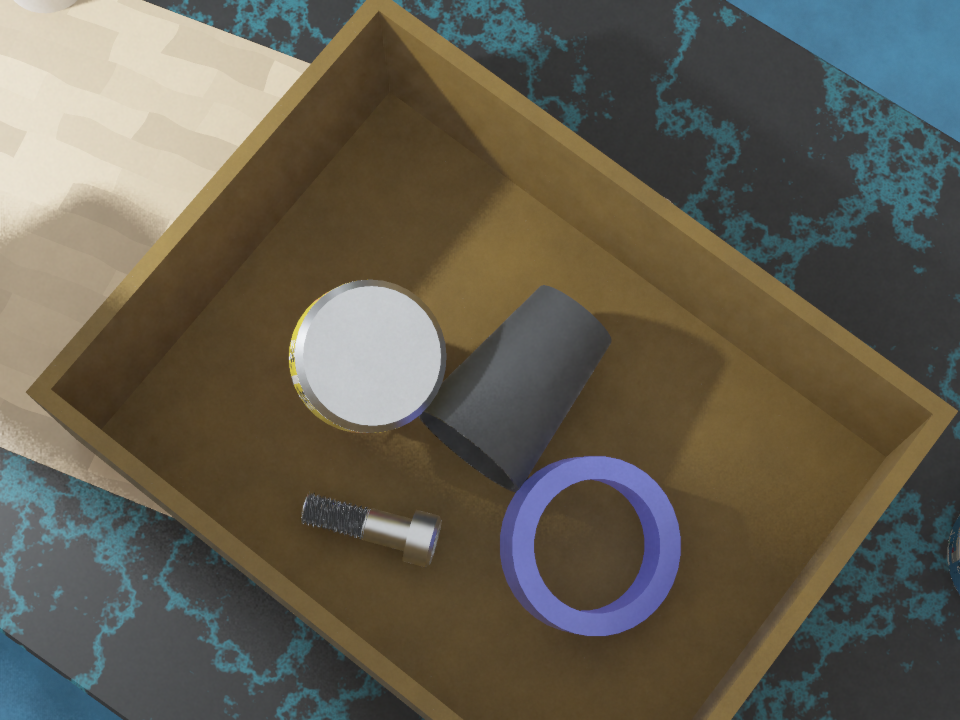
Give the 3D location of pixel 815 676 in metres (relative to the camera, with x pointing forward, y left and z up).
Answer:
(1.045, -0.196, -0.184)

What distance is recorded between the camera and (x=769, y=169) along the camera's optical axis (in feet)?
3.687

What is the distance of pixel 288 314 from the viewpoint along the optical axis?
3.594 feet

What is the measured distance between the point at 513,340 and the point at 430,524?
0.383 ft

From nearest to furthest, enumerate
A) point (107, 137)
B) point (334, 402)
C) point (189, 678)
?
point (334, 402), point (189, 678), point (107, 137)

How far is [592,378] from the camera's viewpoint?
3.558 ft

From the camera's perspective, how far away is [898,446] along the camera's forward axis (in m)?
1.035

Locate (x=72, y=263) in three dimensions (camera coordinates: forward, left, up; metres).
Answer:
(1.108, 0.252, 0.060)

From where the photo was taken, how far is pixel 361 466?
3.516ft

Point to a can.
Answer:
(367,357)

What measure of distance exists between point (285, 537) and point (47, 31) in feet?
1.194

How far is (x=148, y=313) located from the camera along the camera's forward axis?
101.8cm

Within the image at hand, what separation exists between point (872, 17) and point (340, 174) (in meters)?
1.166

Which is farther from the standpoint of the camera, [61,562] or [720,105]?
[720,105]

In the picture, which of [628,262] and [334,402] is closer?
[334,402]

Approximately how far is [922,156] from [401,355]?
0.369 m

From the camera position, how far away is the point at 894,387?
964 mm

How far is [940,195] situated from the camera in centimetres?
111.9
